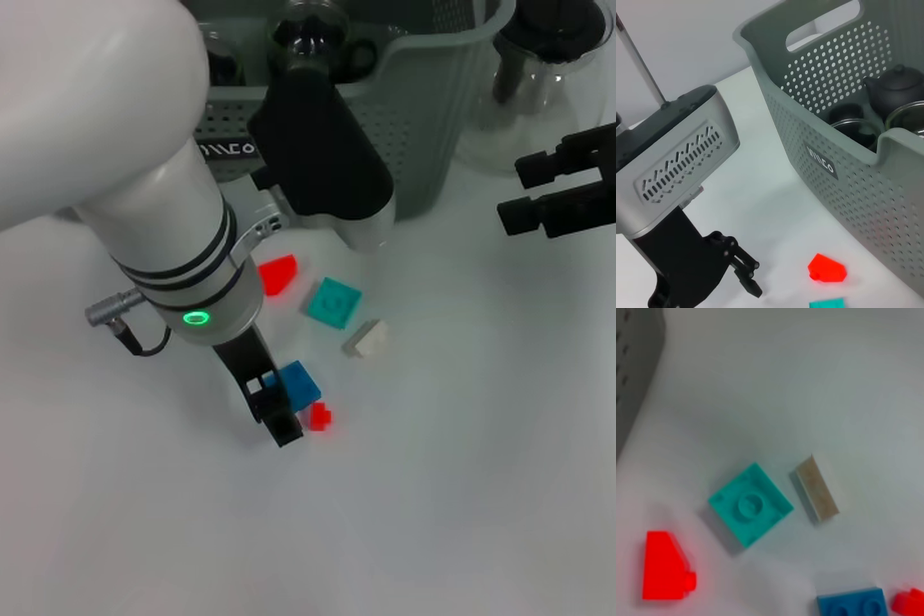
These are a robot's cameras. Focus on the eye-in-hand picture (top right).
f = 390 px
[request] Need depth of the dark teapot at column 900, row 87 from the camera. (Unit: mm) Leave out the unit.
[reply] 519
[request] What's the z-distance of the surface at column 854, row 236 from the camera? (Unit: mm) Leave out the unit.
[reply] 397
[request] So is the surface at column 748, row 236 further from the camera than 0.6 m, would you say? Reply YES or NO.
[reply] NO.
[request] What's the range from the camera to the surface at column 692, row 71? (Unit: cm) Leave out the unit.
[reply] 79.9
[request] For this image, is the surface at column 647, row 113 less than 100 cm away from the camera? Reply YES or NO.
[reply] YES.
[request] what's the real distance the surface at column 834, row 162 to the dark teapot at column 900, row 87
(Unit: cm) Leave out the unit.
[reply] 23.7
